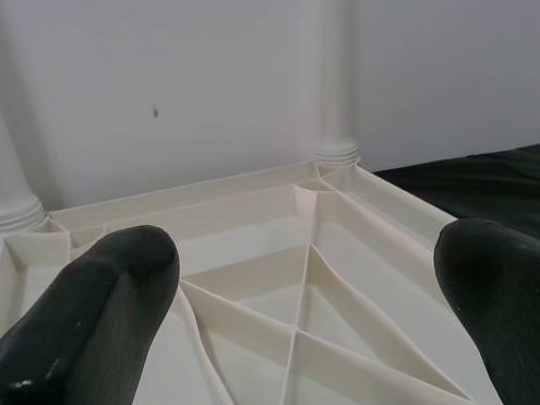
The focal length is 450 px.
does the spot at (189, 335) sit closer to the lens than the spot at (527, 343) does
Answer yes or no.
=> No.
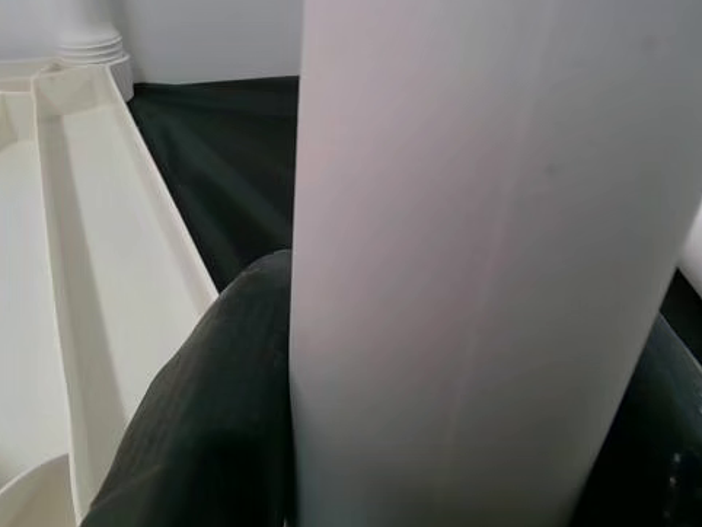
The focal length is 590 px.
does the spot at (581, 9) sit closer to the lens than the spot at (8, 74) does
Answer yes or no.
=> Yes.
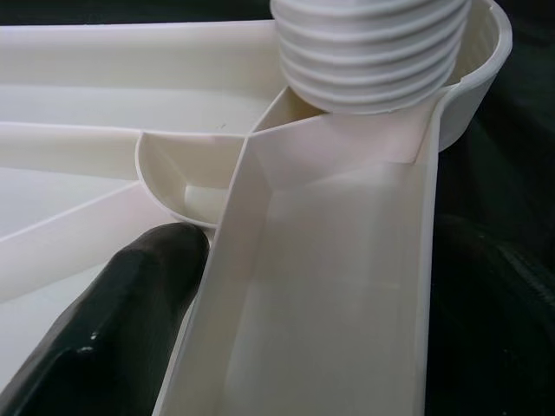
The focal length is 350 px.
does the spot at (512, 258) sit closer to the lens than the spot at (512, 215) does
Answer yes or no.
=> Yes.
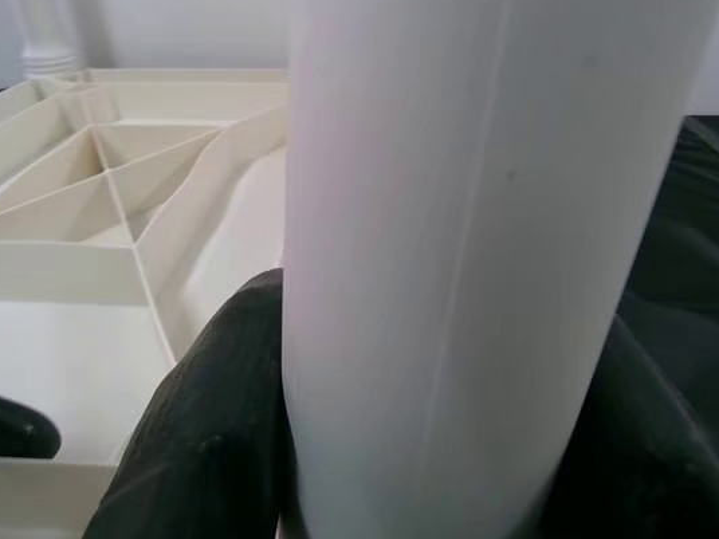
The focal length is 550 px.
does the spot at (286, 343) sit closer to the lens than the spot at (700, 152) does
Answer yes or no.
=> Yes.
